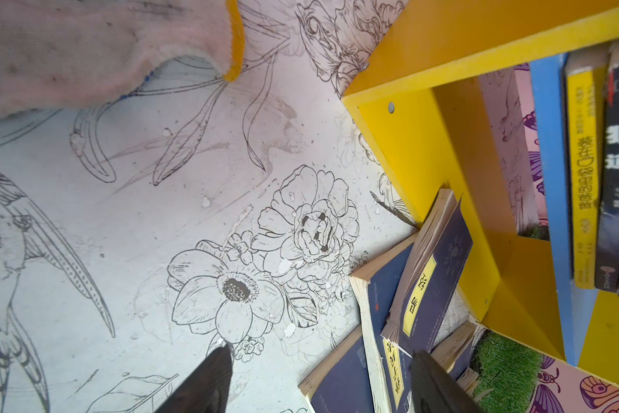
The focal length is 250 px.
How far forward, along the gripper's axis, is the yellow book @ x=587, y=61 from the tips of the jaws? Approximately 7 cm
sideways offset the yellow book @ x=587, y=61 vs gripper Right 12 cm
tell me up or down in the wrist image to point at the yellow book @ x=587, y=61 Up
